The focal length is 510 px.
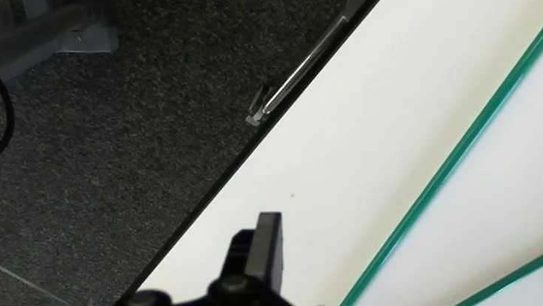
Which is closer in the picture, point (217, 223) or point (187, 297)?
point (217, 223)

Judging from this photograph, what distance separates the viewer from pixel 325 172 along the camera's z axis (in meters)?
0.347

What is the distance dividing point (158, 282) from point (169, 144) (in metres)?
0.811

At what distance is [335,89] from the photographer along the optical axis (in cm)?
32.1

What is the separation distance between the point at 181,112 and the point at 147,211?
0.920ft

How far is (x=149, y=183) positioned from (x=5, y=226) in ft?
1.276

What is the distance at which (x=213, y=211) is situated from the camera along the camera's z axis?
36.6 cm

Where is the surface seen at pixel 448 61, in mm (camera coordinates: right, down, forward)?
(109, -57, 307)

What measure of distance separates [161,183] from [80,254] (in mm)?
311

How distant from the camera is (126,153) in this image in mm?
1203

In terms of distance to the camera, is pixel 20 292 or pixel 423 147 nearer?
pixel 423 147

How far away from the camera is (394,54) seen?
30.9 cm

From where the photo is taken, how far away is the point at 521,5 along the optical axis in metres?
0.290

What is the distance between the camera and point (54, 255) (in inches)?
53.02

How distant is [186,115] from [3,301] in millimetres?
766

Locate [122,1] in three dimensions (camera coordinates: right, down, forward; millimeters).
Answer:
(-292, -300, 1048)

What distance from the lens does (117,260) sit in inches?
52.93

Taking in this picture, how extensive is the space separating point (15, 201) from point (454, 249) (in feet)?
3.870

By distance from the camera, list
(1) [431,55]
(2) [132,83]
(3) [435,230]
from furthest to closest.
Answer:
(2) [132,83]
(3) [435,230]
(1) [431,55]

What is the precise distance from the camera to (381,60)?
1.019 feet

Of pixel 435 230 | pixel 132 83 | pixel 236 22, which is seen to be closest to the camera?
pixel 435 230

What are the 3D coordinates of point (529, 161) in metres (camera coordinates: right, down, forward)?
(0.176, 0.005, 0.332)

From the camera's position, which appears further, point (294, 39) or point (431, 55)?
point (294, 39)
